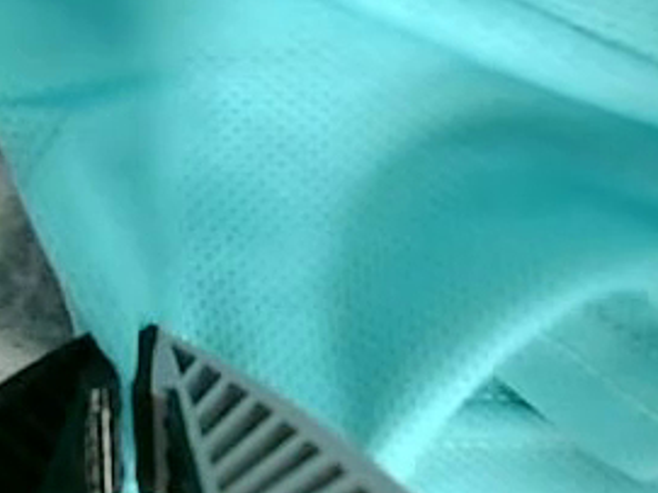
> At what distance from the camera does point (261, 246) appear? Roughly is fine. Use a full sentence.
Seen from the camera, point (261, 246) lies at a depth of 136mm.
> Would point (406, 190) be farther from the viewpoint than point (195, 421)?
Yes.
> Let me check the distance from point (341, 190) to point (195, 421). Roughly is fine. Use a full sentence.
Taking depth into account, point (341, 190) and point (195, 421) are 37mm apart.
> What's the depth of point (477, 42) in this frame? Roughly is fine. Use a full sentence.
From the lens, point (477, 42) is about 131mm away.
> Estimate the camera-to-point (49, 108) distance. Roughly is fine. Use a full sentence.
Point (49, 108) has a depth from the camera of 126mm.
